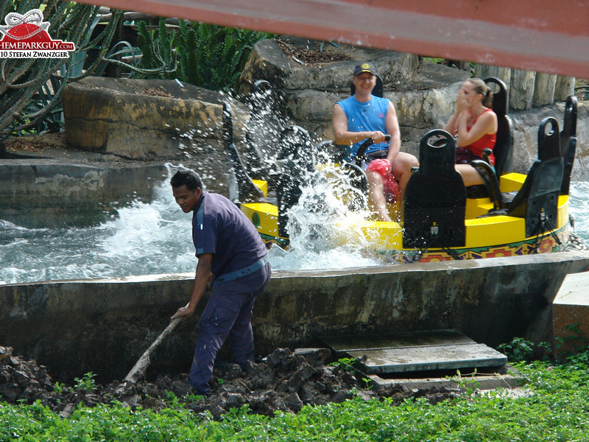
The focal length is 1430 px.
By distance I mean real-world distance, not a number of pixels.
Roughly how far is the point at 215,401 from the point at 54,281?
1849mm

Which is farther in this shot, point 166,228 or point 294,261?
point 166,228

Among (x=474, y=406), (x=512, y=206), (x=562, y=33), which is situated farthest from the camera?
(x=512, y=206)

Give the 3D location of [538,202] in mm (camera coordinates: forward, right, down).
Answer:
(12157, 2083, -160)

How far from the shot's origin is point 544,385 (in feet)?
27.8

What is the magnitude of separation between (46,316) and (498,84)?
20.7 ft

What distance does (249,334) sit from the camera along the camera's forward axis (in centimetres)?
962

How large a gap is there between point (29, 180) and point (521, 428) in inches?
406

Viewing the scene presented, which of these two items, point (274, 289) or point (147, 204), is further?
point (147, 204)

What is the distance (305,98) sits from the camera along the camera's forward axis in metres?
19.6

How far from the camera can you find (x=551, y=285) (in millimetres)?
11149

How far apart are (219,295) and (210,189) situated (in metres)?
9.16

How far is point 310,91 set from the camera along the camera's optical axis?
65.1 feet

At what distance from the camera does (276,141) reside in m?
16.0

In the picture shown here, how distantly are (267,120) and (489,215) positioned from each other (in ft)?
22.3

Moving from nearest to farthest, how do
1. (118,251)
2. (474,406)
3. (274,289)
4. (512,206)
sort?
(474,406) < (274,289) < (512,206) < (118,251)

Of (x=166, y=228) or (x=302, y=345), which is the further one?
(x=166, y=228)

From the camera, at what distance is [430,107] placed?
2021 centimetres

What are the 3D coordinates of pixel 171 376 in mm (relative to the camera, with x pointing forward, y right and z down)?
(9753, -843, 1060)

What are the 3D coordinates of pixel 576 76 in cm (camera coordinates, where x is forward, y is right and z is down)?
(226, 45, -23)

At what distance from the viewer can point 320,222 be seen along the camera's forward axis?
11687 millimetres

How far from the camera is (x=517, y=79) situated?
861 inches

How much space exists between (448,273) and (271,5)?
8415mm
